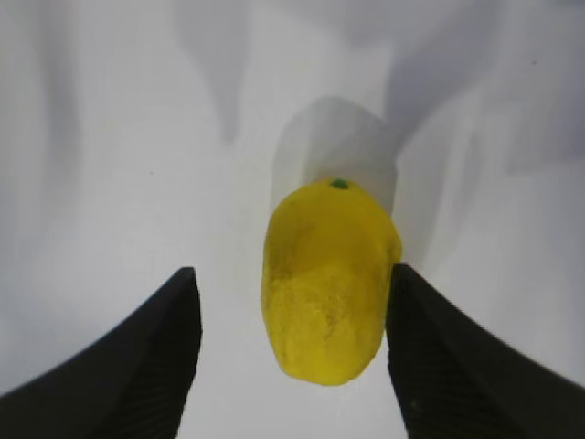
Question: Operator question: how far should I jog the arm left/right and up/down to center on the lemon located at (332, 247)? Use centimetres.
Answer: 1.2 cm to the right / 0.9 cm up.

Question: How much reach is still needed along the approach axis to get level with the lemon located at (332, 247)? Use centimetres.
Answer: 1.0 cm.

